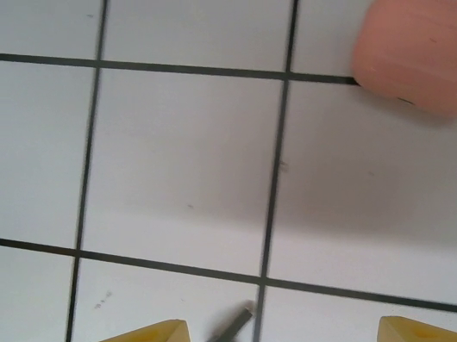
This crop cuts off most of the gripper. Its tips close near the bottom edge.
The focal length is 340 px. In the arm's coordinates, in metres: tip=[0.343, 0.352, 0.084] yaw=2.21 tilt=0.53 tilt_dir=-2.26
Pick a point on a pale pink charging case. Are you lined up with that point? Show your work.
Pale pink charging case: pixel (428, 53)
Spot straight below the gripper: (302, 288)
Offset right in the image ≈ 0.055 m
Offset up in the image ≈ 0.099 m
Image right, in the arm's axes = (cos(yaw), sin(yaw)) = (cos(2.21), sin(2.21)) = (-0.597, 0.803)
Image up, in the arm's axes = (-sin(yaw), cos(yaw)) = (-0.803, -0.597)
Move = offset right × image right + offset up × image up = 0.055 × (-0.597, 0.803) + 0.099 × (-0.803, -0.597) = (-0.112, -0.015) m
Target = tip + move = (0.343, 0.352) + (-0.112, -0.015) = (0.231, 0.337) m
Distance to move = √((-0.112)² + (-0.015)²) = 0.113 m
Lined up (within 0.02 m)? 0.113 ≥ 0.02, so no
